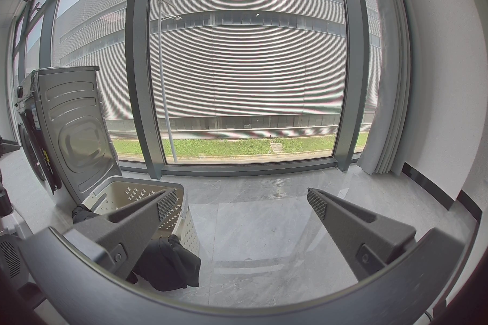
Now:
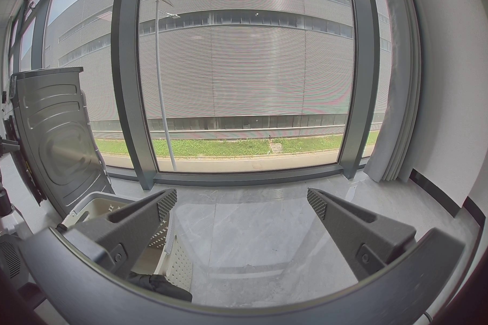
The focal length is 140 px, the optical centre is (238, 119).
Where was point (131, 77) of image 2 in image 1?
[144, 77]
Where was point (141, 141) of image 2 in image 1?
[152, 135]
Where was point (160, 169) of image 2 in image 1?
[168, 162]
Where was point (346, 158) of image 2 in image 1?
[340, 152]
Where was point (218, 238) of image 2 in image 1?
[222, 221]
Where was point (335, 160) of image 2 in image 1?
[330, 154]
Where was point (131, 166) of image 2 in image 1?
[141, 159]
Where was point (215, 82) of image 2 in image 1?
[219, 82]
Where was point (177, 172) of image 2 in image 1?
[183, 164]
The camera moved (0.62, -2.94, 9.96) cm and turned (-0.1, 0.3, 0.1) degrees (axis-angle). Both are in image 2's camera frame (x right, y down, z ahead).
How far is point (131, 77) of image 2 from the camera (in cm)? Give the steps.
Same point in image 1: (144, 77)
Lens distortion: too large to triangulate
Estimated depth ≈ 66.6 cm
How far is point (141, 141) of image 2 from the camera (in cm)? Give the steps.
Same point in image 1: (152, 135)
Lens distortion: too large to triangulate
Estimated depth ≈ 76.7 cm
